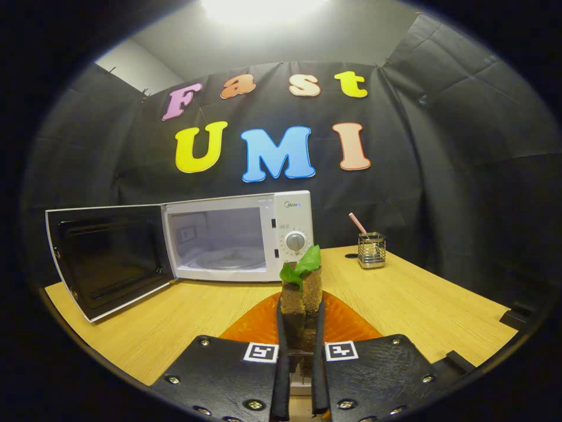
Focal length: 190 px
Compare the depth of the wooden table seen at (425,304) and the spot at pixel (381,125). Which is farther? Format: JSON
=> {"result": "spot at pixel (381,125)"}
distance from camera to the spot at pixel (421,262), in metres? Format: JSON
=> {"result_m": 0.690}
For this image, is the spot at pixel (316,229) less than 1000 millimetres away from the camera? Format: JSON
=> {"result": true}
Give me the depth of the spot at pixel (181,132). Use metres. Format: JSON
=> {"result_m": 0.922}
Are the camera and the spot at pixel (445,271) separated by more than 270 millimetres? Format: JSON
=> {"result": true}
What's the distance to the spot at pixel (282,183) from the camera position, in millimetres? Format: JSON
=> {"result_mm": 861}
